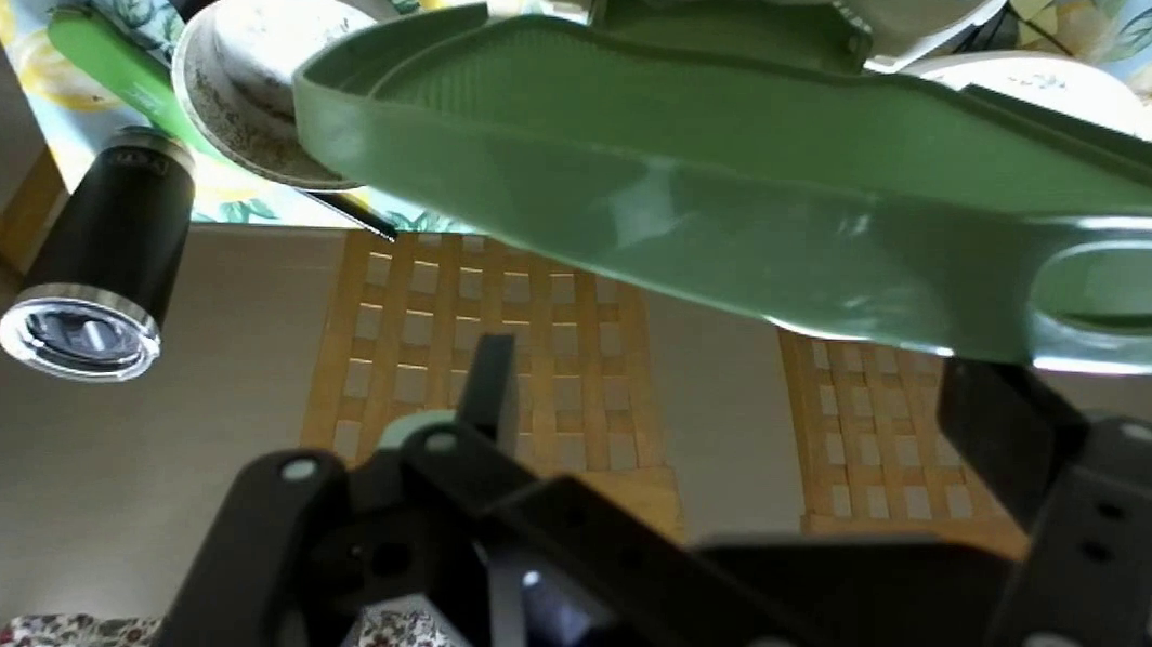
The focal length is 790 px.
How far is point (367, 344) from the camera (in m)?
0.882
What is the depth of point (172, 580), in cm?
125.6
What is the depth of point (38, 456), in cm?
133.4
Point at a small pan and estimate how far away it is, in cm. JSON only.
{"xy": [245, 74], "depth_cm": 58.0}
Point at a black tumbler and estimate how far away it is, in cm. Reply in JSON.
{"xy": [115, 236], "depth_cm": 55.1}
